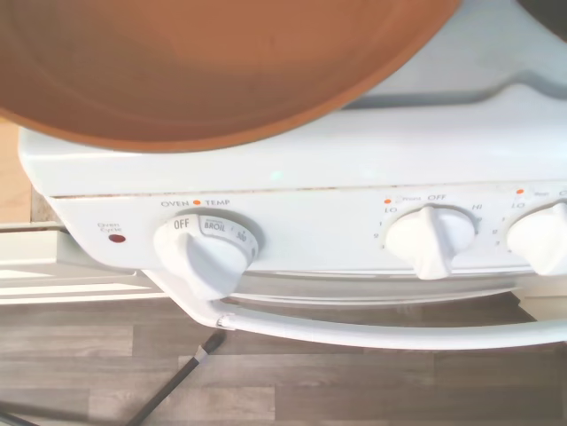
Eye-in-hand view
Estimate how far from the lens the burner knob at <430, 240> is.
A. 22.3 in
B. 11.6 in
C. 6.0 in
B
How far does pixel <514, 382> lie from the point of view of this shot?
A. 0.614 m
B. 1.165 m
B
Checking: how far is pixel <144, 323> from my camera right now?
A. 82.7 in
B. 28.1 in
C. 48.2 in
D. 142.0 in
C
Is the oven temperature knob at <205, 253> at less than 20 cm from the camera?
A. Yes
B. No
B
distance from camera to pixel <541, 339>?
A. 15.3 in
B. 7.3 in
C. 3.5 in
A
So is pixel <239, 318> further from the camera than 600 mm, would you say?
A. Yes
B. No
B
